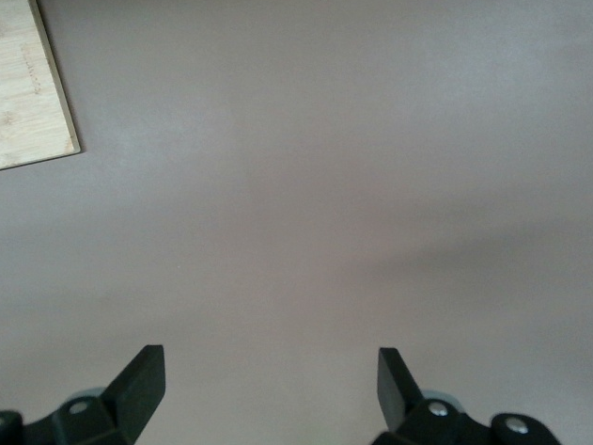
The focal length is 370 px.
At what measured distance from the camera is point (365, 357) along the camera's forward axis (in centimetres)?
60.2

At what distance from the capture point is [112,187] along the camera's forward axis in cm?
55.6

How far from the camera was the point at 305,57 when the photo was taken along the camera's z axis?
0.522m

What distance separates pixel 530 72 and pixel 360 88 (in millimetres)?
249

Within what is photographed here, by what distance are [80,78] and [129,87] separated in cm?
7.2

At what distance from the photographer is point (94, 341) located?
601 mm

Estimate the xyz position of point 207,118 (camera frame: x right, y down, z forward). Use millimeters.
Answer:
(-132, -154, 538)

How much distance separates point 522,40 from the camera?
20.27 inches

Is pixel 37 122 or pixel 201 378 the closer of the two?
pixel 37 122

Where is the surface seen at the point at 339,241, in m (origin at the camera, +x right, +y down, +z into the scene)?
(0.067, 0.029, 0.569)

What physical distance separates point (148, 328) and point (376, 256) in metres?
0.390

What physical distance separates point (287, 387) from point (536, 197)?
1.651 ft

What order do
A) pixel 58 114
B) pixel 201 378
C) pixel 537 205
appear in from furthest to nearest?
pixel 201 378
pixel 537 205
pixel 58 114

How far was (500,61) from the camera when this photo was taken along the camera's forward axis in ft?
1.706

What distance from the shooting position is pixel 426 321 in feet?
1.938

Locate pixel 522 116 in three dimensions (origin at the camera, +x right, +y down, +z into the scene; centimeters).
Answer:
(33.5, -15.8, 53.3)

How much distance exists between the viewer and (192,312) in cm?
59.1

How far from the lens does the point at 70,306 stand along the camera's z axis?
59.0 cm

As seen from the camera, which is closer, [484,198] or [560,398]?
[484,198]

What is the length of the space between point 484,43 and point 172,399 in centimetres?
74.6

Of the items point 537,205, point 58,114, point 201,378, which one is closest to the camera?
point 58,114

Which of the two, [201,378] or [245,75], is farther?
[201,378]

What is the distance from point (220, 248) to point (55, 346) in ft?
1.076
